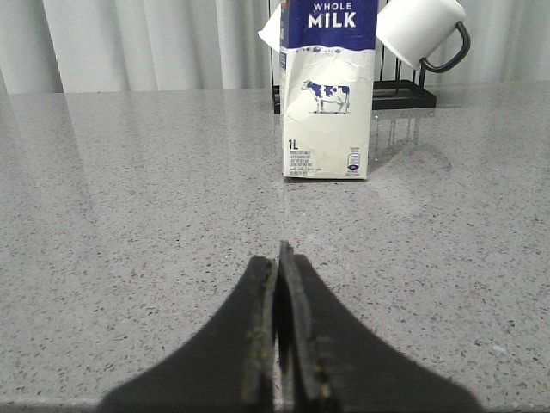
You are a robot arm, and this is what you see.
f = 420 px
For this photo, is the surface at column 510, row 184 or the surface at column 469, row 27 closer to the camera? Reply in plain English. The surface at column 510, row 184 is closer.
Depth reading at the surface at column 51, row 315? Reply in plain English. It's about 230 mm away.
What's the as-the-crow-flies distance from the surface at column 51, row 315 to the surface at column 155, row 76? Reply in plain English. I'd say 604 mm.
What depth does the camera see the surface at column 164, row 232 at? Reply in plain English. I'd estimate 304 mm.
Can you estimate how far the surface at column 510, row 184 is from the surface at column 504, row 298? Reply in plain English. 159 mm or so.
